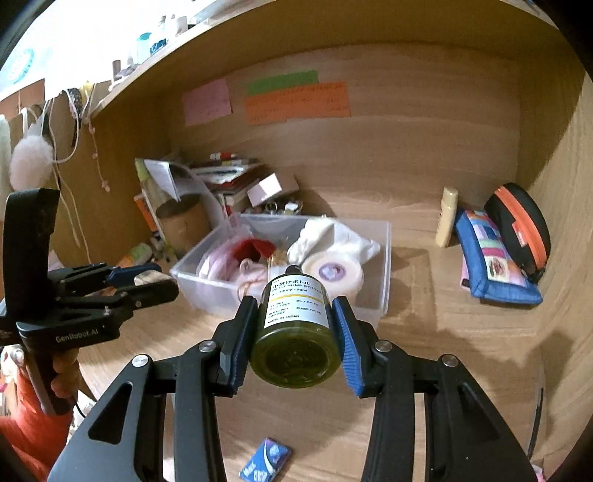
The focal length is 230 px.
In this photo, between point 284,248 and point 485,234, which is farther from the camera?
point 284,248

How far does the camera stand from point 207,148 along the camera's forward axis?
474mm

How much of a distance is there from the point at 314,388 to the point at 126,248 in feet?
1.620

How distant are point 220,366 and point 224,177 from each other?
355 mm

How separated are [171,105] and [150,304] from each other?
1.737ft

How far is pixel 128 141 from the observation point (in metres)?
0.389

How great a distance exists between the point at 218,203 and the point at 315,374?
371 mm

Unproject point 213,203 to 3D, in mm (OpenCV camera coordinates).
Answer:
(-147, -80, 404)

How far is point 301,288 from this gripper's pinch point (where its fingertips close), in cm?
2.7

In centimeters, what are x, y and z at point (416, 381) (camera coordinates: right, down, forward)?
(4.3, 4.7, 6.2)

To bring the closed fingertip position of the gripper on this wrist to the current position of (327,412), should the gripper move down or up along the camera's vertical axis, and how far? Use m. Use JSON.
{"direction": "down", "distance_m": 0.116}

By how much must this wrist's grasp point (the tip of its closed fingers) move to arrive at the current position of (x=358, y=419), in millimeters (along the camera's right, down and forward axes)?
(58, 119, 28)

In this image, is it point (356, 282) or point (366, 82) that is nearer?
point (356, 282)

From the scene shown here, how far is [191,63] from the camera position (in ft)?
0.797

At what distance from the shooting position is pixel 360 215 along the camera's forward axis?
42.5 cm

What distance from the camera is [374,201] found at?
1.307 feet

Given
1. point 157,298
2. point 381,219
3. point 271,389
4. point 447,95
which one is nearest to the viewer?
point 157,298

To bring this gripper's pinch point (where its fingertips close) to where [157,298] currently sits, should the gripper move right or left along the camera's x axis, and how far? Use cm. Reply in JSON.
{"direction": "left", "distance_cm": 10.6}

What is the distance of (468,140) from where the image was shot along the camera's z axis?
0.849 ft

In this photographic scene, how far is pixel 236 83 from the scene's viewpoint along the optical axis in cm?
35.9

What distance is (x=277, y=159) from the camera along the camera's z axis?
1.410 ft

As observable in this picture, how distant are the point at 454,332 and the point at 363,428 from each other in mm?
152

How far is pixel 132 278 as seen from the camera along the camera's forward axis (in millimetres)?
178

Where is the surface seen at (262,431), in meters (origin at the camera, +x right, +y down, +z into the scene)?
(-0.028, 0.171, 0.159)

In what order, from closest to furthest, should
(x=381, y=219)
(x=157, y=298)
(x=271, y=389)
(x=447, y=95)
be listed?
(x=157, y=298)
(x=271, y=389)
(x=447, y=95)
(x=381, y=219)
